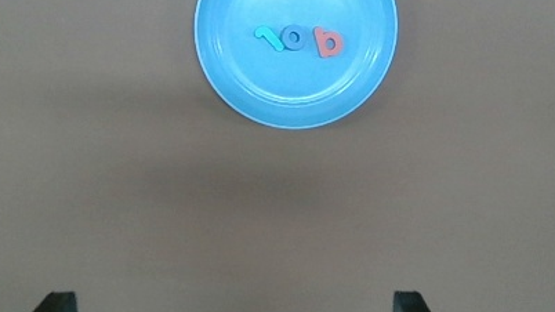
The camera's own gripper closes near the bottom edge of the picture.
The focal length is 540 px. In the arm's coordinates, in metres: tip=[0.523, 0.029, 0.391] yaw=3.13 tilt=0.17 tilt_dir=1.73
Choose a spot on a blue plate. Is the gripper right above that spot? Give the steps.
Blue plate: pixel (240, 75)
Where the gripper would land: (248, 65)
Offset right in the image ~ -0.008 m
Offset up in the image ~ -0.010 m
Image right, in the arm's axes = (cos(yaw), sin(yaw)) = (cos(3.13), sin(3.13)) = (-1.000, 0.012)
Image up, in the arm's axes = (-sin(yaw), cos(yaw)) = (-0.012, -1.000)
Move = offset right * image right + offset up * image up = -0.008 * (-1.000, 0.012) + (-0.010) * (-0.012, -1.000) = (0.008, 0.010) m
Goal = tip + move = (0.523, 0.029) + (0.008, 0.010) = (0.531, 0.039) m
Length of the move = sqrt(0.008**2 + 0.010**2) = 0.013 m
Lined up (within 0.02 m)? 0.013 < 0.02, so yes
